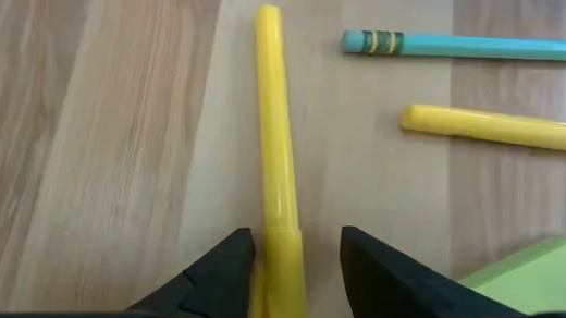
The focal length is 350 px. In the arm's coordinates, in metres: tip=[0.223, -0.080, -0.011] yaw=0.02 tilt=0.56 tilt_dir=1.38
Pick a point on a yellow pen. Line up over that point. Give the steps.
Yellow pen: pixel (274, 146)
Going straight down, the gripper lands at: (293, 243)
Offset right in the picture ≈ -0.006 m
Offset up in the picture ≈ 0.031 m
Picture right, in the arm's axes = (cos(yaw), sin(yaw)) = (cos(0.02), sin(0.02)) = (1.000, 0.020)
Picture up, in the arm's axes = (-sin(yaw), cos(yaw)) = (-0.020, 1.000)
Move = offset right * picture right + offset up * picture up = -0.006 * (1.000, 0.020) + 0.031 * (-0.020, 1.000) = (-0.007, 0.031) m
Goal = tip + move = (0.223, -0.080) + (-0.007, 0.031) = (0.216, -0.049) m
Length of the move = sqrt((-0.007)^2 + 0.031^2) = 0.032 m
Already lined up (within 0.02 m)? 0.032 >= 0.02, so no
